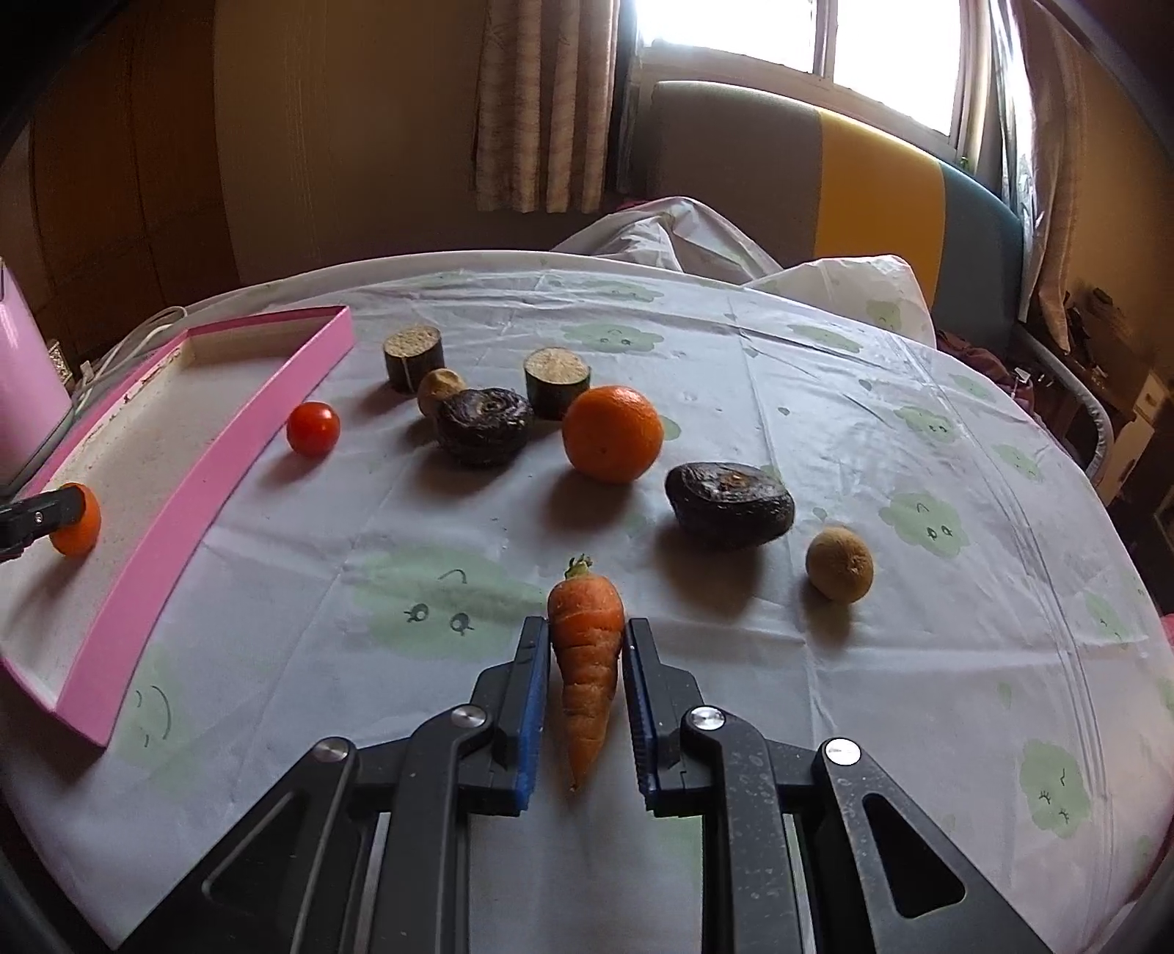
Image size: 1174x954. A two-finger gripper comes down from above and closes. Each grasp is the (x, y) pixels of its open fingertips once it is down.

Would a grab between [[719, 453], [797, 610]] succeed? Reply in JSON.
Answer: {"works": true}

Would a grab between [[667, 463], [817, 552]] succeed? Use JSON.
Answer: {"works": false, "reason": "blocked"}

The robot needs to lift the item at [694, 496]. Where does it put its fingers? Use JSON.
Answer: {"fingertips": [[708, 454], [772, 612]]}

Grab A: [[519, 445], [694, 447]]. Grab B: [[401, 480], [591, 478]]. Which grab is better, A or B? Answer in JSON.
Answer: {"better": "A", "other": "finger_hits_object"}

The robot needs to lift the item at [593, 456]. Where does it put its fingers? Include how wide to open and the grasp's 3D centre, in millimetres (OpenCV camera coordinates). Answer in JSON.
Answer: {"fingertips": [[514, 475], [696, 445]], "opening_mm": 81, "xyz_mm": [12, -22, 186]}

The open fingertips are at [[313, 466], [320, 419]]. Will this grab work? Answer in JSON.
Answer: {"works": true}

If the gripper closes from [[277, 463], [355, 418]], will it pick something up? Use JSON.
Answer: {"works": true}

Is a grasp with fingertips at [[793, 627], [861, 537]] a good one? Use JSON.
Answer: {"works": true}

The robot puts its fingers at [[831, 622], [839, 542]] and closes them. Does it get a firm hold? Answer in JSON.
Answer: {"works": true}

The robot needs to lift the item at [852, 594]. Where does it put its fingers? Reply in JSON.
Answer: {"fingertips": [[817, 642], [823, 518]]}

